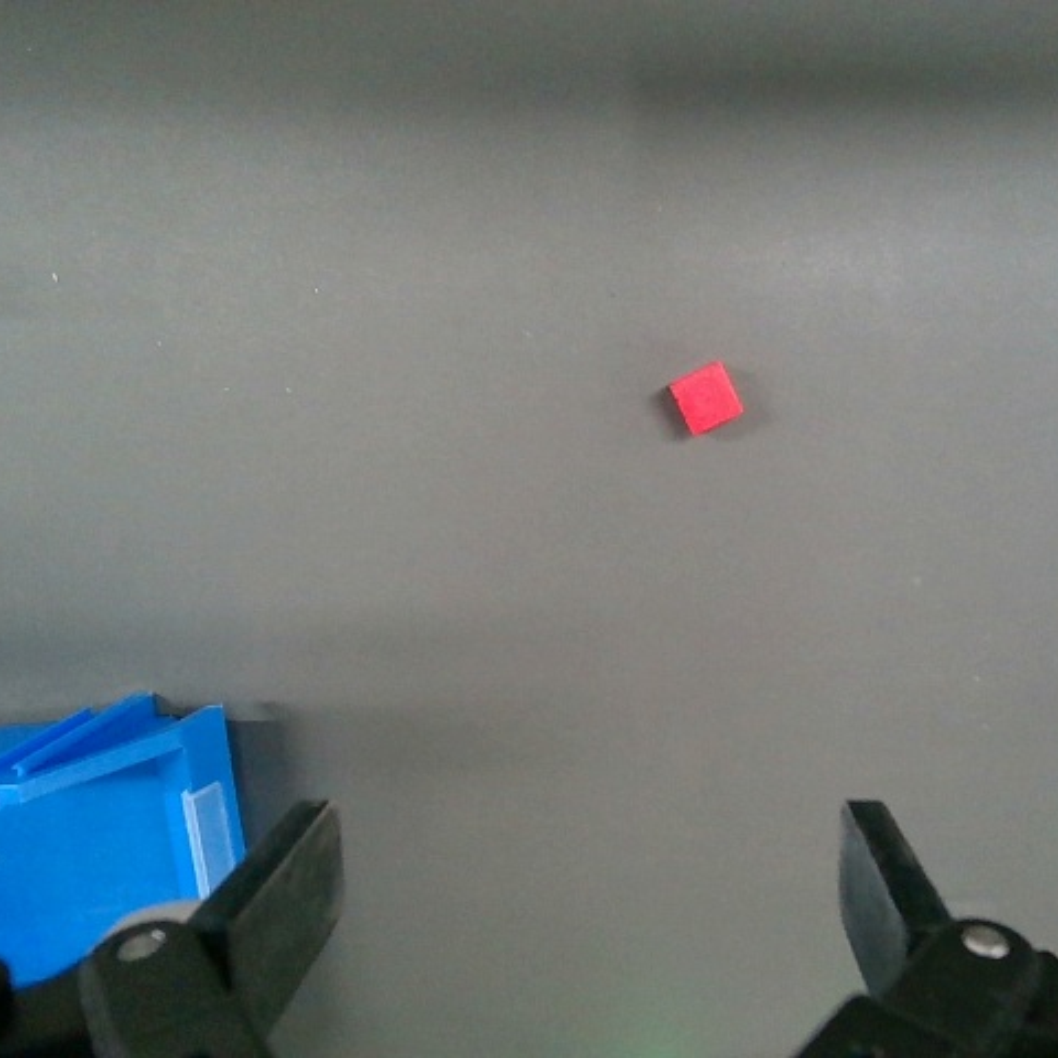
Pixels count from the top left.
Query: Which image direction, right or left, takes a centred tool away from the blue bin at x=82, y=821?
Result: right
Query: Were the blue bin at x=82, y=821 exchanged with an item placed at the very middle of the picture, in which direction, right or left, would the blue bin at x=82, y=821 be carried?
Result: right
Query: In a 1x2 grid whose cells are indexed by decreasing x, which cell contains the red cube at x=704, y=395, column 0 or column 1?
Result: column 0
